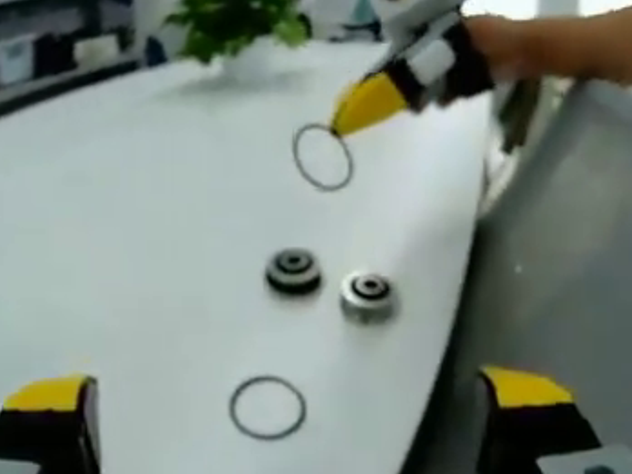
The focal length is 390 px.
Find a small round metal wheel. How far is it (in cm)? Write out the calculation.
Position in the image: (291, 271)
Endpoints: (266, 273), (320, 273)
Size in the image = 320 − 266 = 54 px
Actual size ≈ 4.1 cm
Distance from the camera = focal length × actual size / size in the image = 390 × 4.1 / 54 = 29.6 cm
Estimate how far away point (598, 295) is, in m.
0.18
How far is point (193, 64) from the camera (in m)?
1.36
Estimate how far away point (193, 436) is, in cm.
18.7
